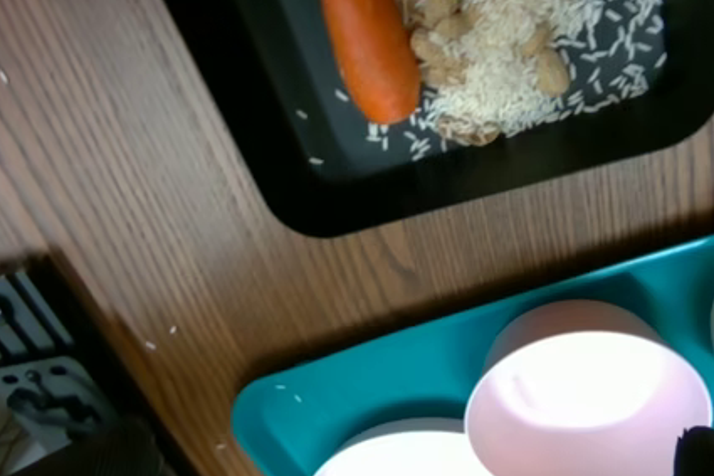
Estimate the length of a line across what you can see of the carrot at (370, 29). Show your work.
Real span ≈ 2.8 cm
Edge pixels: (332, 42), (401, 20)
Apparent span = √((401 - 332)² + (42 - 20)²) = 72 px
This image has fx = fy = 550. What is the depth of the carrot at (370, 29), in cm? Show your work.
Depth = focal length · real span / apparent span = 550 · 2.8 / 72 = 21.4 cm
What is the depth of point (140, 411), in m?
0.368
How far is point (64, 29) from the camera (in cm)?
24.6
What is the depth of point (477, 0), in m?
0.207
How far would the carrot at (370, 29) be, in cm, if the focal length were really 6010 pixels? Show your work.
Depth = focal length · real span / apparent span = 6010 · 2.8 / 72 = 233.7 cm
